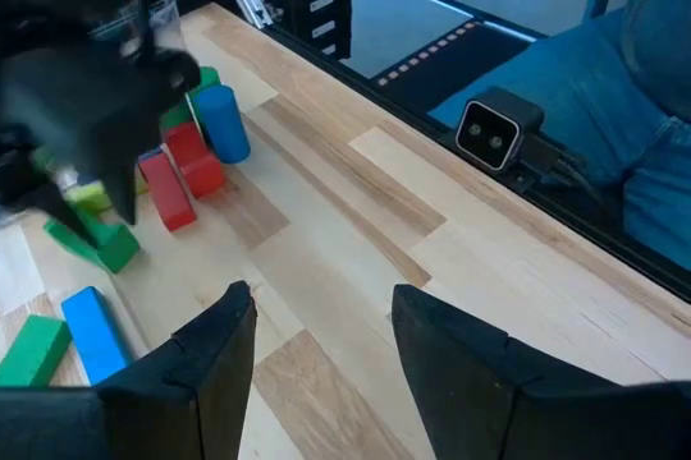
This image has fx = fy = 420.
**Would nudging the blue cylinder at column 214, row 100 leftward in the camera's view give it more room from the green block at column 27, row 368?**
no

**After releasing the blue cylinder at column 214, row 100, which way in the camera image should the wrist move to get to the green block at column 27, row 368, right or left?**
left

